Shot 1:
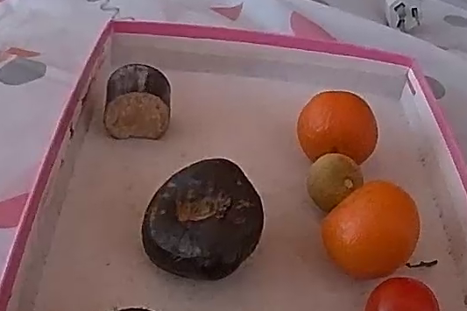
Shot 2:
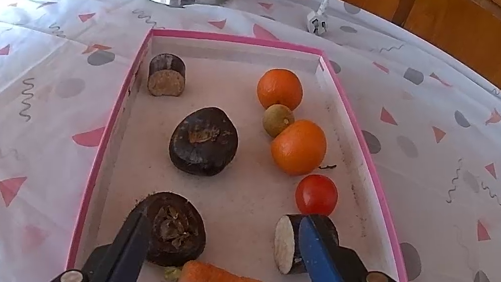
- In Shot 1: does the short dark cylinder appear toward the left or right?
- Left
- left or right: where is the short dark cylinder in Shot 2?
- Left
